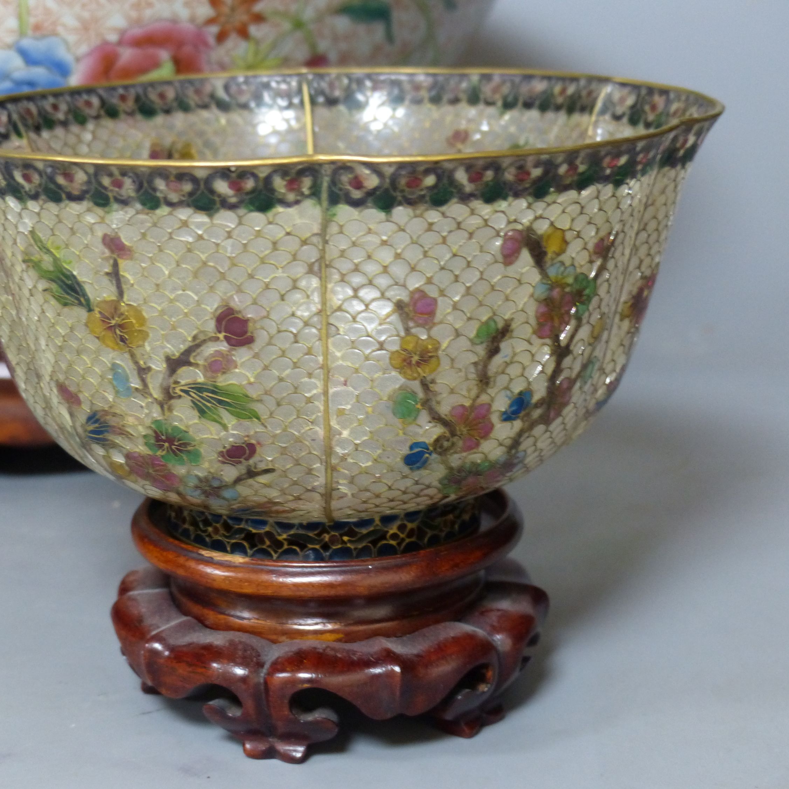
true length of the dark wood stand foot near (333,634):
8 centimetres
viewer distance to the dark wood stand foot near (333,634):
37 centimetres
